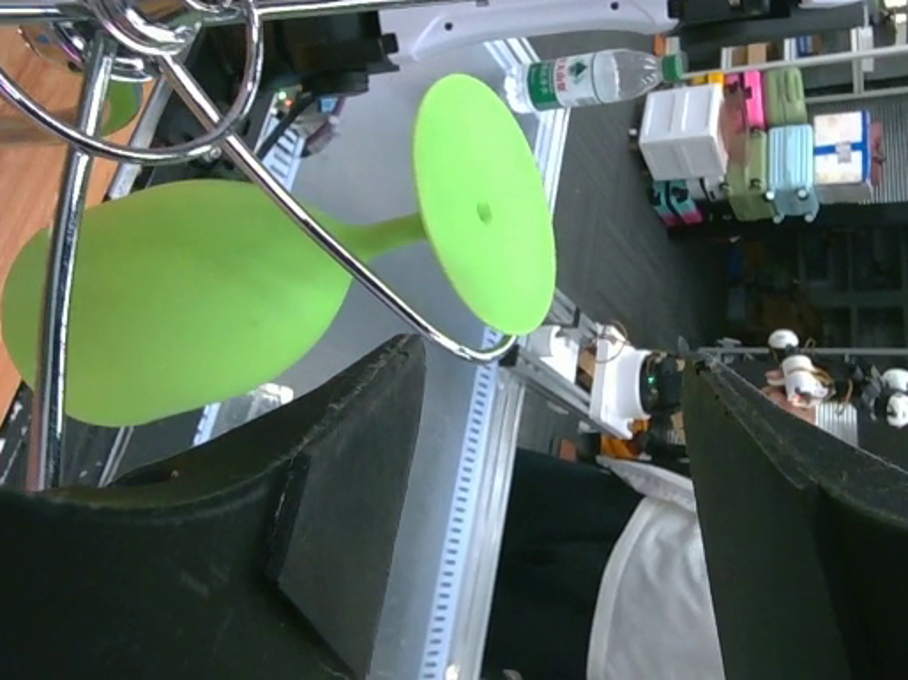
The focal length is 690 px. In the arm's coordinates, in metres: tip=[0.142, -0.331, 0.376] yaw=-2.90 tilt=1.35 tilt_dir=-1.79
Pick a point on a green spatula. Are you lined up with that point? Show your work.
Green spatula: pixel (200, 290)
Where the gripper would land if it went straight down: (182, 351)
Offset right in the picture ≈ -0.003 m
Offset up in the picture ≈ 0.017 m
Picture right, in the arm's axes = (cos(yaw), sin(yaw)) = (cos(-2.90), sin(-2.90)) = (-0.971, -0.239)
Picture up, in the arm's axes = (-sin(yaw), cos(yaw)) = (0.239, -0.971)
Move = offset right × picture right + offset up × picture up = -0.003 × (-0.971, -0.239) + 0.017 × (0.239, -0.971) = (0.007, -0.016) m
New position = tip + move = (0.142, -0.331) + (0.007, -0.016) = (0.149, -0.347) m
Distance to move = √(0.007² + (-0.016)²) = 0.017 m
Lined up (within 0.02 m)? 0.017 < 0.02, so yes
